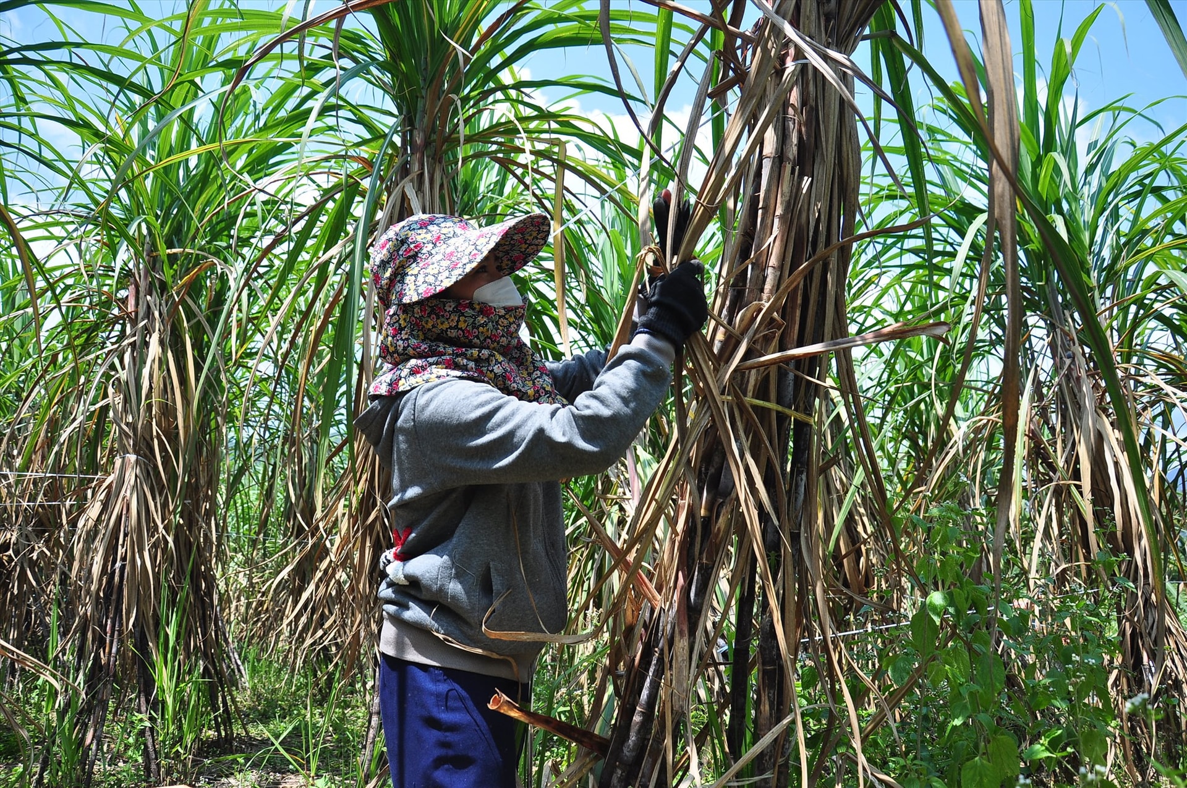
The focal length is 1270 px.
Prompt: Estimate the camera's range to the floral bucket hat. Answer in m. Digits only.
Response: 2.34

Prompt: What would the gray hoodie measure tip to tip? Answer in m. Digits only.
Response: 0.72

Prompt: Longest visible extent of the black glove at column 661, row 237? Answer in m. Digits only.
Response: 0.21

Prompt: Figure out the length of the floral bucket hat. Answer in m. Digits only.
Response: 0.34

